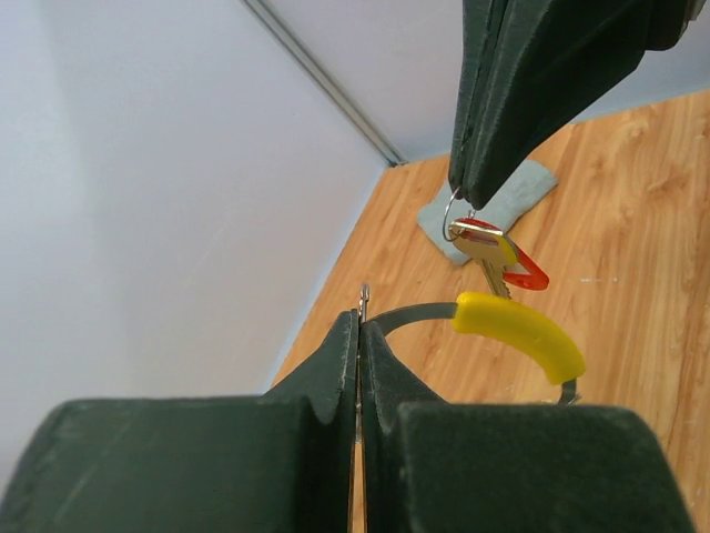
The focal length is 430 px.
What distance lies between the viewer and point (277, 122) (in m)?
0.857

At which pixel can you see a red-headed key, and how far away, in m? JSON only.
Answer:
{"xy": [501, 251], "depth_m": 0.147}

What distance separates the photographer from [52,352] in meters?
0.622

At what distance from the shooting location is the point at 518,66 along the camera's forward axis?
11.7 cm

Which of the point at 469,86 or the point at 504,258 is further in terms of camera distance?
the point at 504,258

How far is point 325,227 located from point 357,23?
1.282 feet

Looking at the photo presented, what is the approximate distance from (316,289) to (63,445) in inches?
34.93

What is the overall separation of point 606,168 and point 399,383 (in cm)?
62.3

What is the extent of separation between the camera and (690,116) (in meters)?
0.548

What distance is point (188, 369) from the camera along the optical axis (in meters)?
0.747

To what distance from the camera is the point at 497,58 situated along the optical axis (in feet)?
0.397

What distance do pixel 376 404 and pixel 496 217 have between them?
24.12 inches

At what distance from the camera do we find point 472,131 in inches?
5.14

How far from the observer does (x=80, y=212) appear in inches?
25.35

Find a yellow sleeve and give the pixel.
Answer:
(517, 333)

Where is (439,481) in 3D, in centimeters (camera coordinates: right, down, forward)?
(0.6, 1.5, 3.1)

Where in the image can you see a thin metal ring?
(363, 295)

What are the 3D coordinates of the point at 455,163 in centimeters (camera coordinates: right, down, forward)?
(2.9, -3.3, 13.5)

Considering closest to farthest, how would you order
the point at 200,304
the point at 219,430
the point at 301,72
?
the point at 219,430
the point at 200,304
the point at 301,72

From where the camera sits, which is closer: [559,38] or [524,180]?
[559,38]
